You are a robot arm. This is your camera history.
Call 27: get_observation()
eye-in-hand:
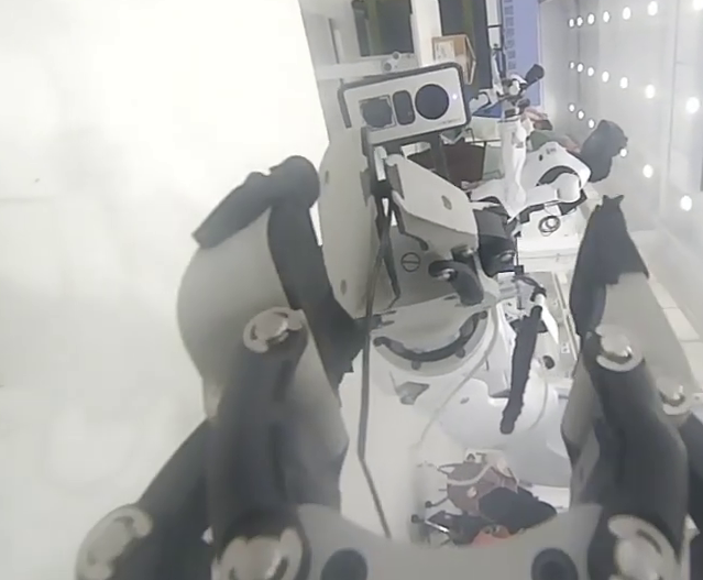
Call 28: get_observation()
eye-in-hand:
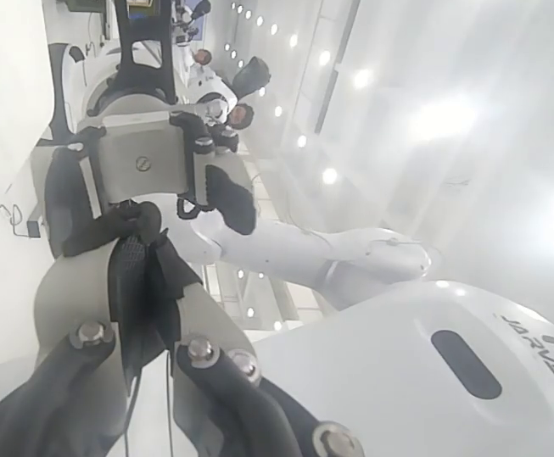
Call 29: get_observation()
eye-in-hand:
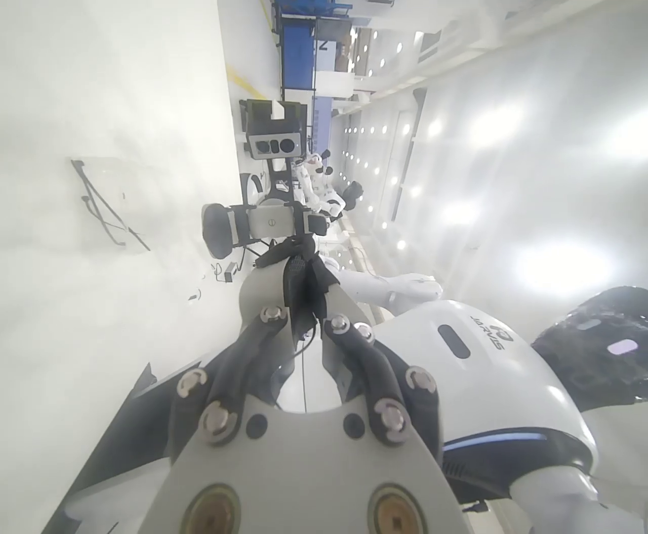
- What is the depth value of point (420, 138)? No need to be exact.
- 5.26 m
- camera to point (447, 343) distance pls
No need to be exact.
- 0.39 m
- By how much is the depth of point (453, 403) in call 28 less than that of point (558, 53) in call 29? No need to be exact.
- 2.76 m
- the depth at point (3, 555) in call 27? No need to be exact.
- 0.29 m
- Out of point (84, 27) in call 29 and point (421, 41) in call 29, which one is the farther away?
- point (421, 41) in call 29
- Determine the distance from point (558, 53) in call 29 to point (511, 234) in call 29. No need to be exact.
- 2.52 m
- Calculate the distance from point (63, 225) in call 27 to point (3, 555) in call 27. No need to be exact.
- 0.16 m
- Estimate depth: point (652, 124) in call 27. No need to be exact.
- 5.60 m
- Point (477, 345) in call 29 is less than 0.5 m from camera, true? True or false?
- true
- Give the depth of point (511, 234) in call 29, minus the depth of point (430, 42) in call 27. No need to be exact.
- 1.71 m
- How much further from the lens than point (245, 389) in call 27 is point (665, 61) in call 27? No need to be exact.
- 5.20 m
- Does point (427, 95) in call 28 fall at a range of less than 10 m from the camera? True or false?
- true
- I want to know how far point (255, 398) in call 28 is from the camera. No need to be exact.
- 0.08 m
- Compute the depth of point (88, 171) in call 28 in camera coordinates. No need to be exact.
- 0.17 m
